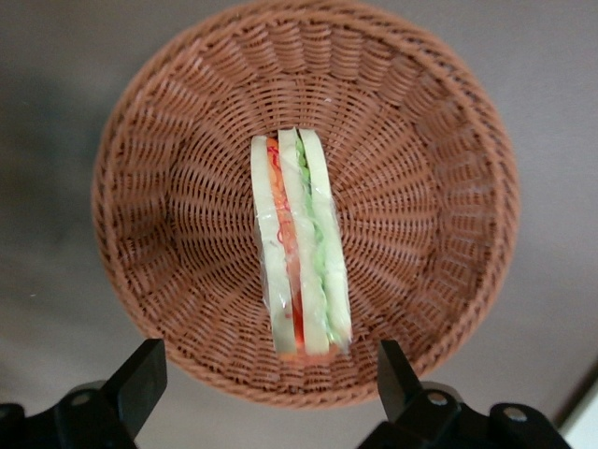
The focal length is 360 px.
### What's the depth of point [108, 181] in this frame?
Roughly 24.6 cm from the viewpoint.

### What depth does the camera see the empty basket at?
I don't see any empty basket in this image.

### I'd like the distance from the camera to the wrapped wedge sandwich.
Estimated at 21.0 cm.

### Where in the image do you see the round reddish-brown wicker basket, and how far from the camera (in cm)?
[188, 196], 28.9 cm

